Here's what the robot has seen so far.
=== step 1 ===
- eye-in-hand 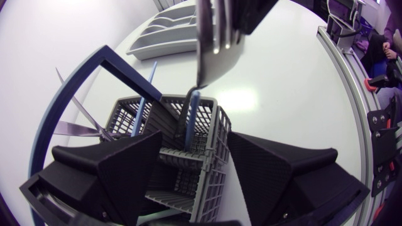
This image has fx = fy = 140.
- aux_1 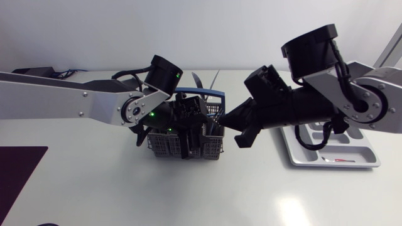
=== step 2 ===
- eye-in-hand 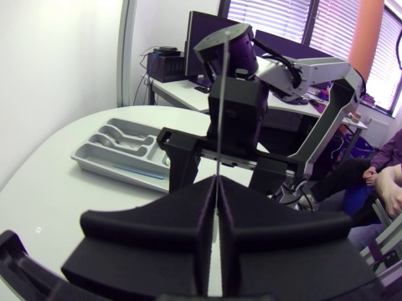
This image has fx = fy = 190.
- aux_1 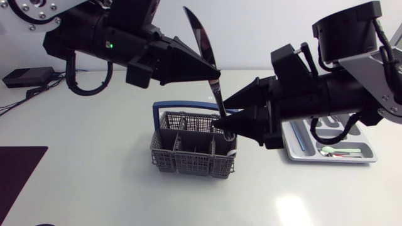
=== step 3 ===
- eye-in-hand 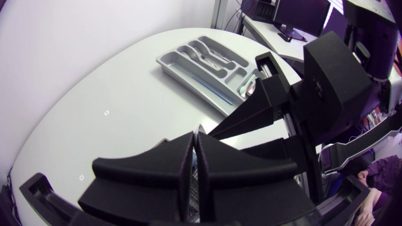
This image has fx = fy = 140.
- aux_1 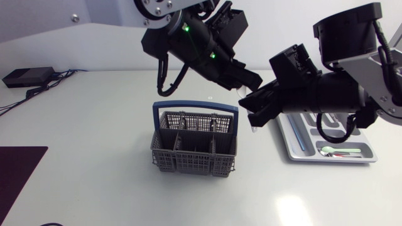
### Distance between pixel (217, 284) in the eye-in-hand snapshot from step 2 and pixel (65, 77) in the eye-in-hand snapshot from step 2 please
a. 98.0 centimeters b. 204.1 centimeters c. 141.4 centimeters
a. 98.0 centimeters

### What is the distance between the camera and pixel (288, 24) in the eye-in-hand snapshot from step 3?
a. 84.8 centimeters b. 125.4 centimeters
a. 84.8 centimeters

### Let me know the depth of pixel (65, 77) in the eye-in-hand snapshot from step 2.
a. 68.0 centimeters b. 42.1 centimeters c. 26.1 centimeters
a. 68.0 centimeters

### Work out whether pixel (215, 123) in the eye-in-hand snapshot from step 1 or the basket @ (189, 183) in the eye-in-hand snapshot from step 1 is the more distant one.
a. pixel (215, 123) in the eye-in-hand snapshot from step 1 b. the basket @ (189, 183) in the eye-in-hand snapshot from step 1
b. the basket @ (189, 183) in the eye-in-hand snapshot from step 1

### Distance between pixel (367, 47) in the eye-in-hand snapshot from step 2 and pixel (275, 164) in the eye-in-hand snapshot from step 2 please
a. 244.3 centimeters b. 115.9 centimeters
a. 244.3 centimeters

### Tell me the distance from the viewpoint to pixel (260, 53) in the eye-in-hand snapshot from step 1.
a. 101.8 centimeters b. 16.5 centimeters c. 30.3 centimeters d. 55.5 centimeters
c. 30.3 centimeters

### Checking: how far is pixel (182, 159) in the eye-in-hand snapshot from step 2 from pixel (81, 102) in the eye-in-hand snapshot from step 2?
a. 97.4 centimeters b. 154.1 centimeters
a. 97.4 centimeters

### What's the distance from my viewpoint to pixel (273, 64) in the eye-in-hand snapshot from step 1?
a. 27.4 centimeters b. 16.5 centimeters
a. 27.4 centimeters

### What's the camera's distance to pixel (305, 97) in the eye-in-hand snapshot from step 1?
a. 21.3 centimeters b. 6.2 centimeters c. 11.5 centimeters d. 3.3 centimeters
a. 21.3 centimeters

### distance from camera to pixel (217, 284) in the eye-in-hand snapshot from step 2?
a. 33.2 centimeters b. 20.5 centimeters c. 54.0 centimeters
a. 33.2 centimeters

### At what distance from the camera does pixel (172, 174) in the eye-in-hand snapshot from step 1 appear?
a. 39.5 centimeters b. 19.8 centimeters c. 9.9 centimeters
b. 19.8 centimeters

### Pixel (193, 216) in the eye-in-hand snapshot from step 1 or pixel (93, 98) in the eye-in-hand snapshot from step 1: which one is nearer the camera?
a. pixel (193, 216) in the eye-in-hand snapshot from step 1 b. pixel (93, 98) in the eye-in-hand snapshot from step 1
a. pixel (193, 216) in the eye-in-hand snapshot from step 1

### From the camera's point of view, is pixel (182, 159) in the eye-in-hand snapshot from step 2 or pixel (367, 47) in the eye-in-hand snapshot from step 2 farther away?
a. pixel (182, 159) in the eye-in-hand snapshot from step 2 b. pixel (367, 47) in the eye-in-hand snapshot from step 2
b. pixel (367, 47) in the eye-in-hand snapshot from step 2

